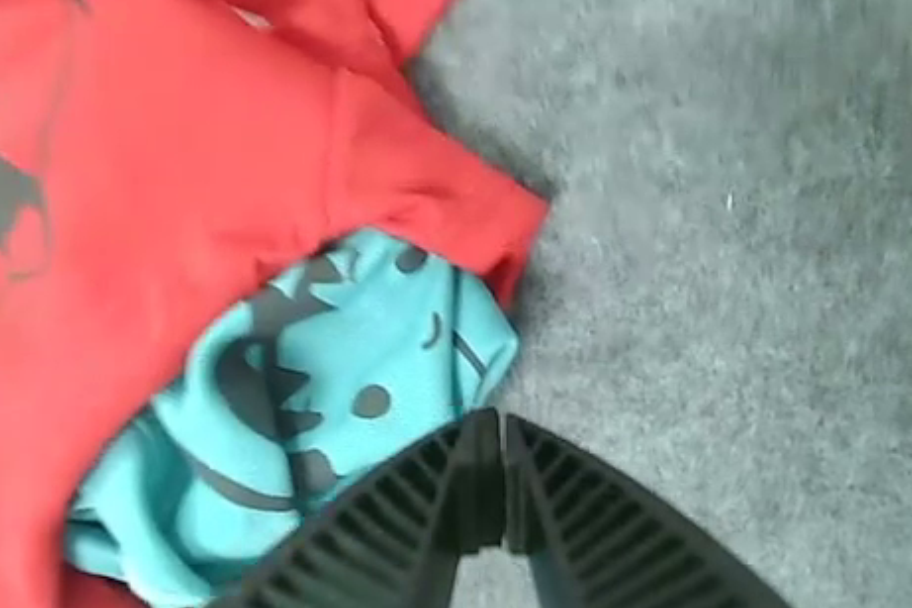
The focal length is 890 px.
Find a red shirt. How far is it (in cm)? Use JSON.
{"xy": [123, 201], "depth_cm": 23.2}
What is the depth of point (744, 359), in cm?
26.5
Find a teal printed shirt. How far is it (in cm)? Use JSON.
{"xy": [331, 379], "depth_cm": 23.8}
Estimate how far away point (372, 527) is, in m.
0.103
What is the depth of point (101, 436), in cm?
21.8
